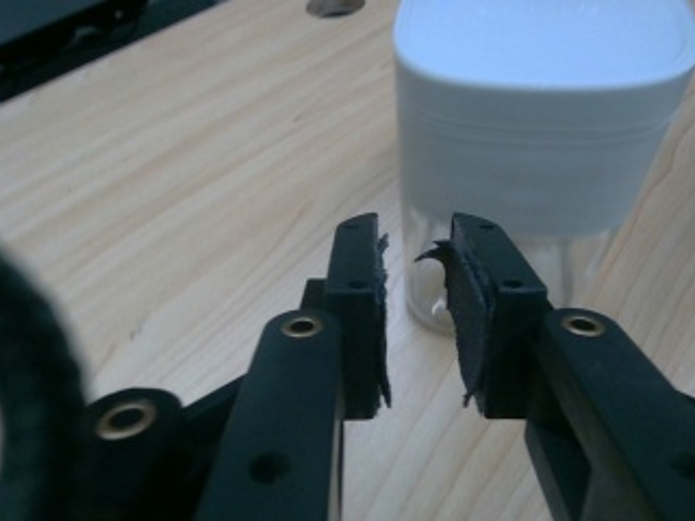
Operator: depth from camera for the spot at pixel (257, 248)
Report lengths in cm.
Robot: 23.8 cm
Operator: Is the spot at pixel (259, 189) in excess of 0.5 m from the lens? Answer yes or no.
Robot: no
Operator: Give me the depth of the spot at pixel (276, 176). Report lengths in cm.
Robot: 26.9 cm
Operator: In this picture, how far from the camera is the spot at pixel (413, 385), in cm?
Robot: 18.3 cm
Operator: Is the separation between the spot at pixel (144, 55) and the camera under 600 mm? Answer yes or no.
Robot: yes
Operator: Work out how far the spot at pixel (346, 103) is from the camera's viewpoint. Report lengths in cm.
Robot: 30.5 cm
